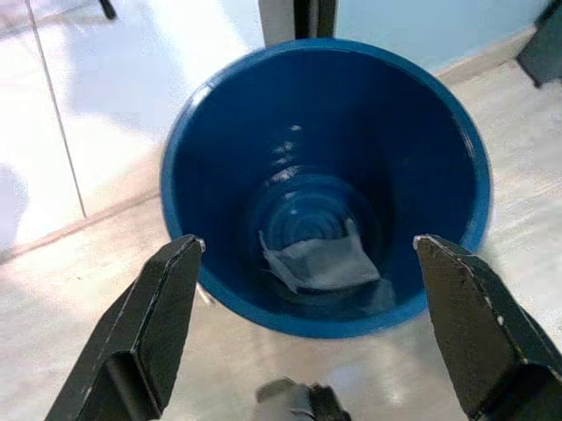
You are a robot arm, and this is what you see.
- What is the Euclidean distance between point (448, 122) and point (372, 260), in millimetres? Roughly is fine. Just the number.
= 270
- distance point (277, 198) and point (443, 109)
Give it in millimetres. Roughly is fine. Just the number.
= 329
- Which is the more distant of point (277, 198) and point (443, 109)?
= point (277, 198)
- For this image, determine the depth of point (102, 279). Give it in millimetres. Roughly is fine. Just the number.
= 629
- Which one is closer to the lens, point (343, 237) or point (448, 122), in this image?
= point (448, 122)
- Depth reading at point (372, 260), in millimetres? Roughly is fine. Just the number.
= 561
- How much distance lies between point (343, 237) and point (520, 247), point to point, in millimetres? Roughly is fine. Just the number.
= 304
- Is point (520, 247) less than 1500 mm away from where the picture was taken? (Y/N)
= Y.
